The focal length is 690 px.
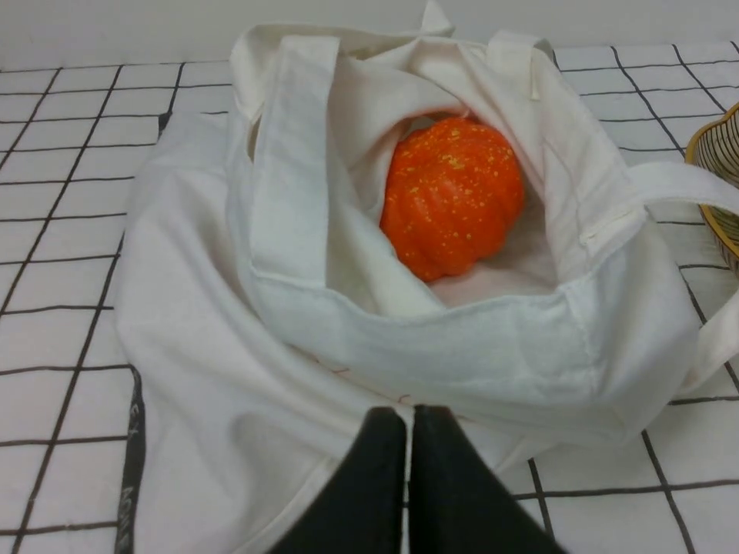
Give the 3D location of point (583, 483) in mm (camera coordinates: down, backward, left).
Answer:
(78, -260, -81)

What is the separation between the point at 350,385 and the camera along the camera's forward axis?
0.229 meters

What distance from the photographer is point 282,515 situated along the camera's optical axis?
9.43 inches

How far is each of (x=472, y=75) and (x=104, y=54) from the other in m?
0.315

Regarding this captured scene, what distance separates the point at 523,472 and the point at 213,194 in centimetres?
17.2

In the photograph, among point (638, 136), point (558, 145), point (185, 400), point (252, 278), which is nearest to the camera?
point (252, 278)

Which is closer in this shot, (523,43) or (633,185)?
(633,185)

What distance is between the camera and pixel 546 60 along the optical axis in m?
0.311

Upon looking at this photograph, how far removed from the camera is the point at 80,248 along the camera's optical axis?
366 millimetres

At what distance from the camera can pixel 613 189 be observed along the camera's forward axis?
252mm

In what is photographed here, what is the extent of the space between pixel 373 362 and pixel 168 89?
0.358 meters

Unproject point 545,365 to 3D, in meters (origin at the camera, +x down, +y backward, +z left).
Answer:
(0.026, -0.200, -0.051)

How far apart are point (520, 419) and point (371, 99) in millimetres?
171

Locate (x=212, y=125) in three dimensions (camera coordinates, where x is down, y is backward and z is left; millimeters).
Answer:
(-76, -354, 78)

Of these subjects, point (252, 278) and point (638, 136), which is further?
point (638, 136)

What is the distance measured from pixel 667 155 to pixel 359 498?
405 mm

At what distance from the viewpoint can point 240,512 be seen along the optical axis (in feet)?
0.774

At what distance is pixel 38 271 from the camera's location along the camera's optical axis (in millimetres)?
354

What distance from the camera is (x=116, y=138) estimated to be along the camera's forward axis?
1.462 feet

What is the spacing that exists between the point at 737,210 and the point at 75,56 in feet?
1.522

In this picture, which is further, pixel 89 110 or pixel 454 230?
pixel 89 110

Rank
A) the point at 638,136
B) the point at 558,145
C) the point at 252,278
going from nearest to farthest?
the point at 252,278 < the point at 558,145 < the point at 638,136

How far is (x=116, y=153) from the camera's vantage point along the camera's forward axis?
43.3 cm
